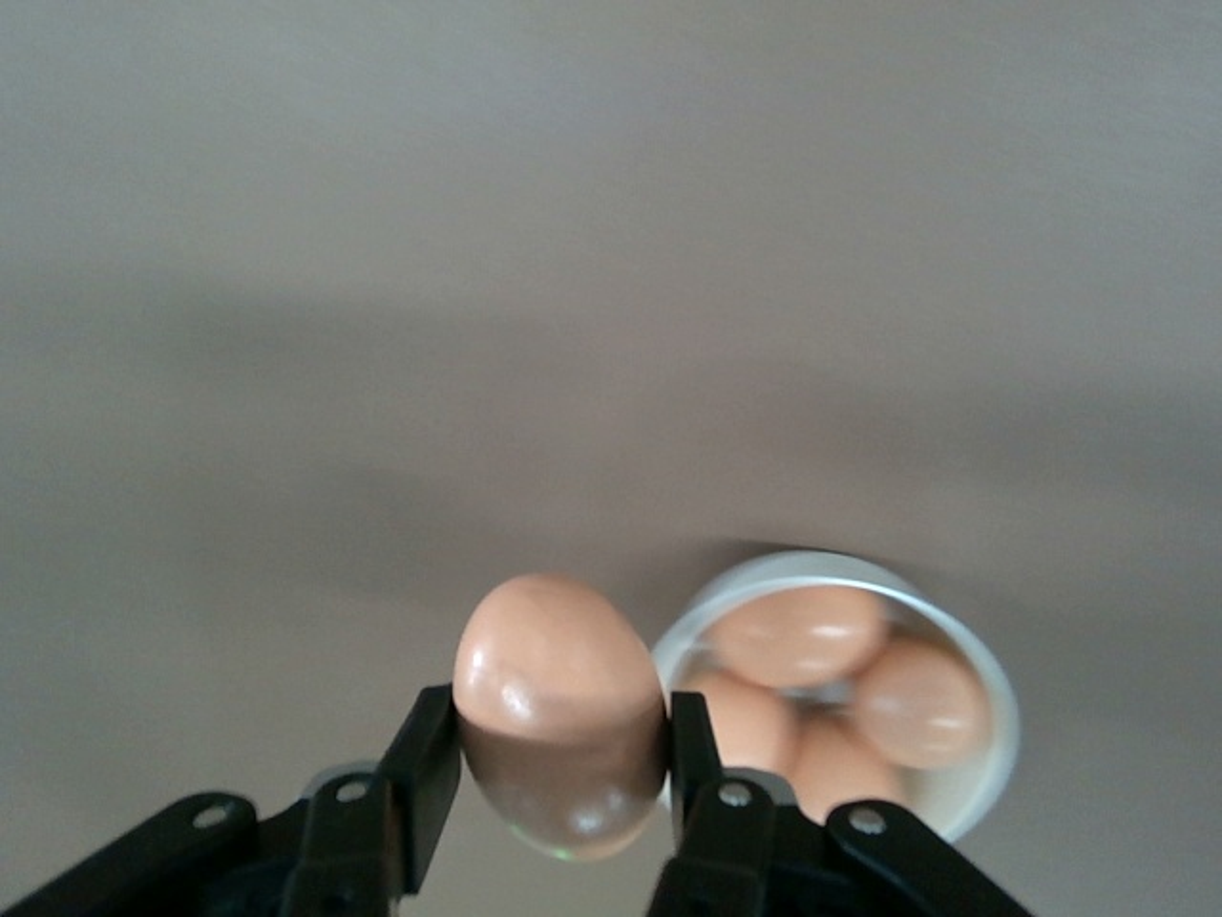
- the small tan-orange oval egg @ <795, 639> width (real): 34 mm
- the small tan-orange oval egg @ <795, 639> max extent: 60 mm
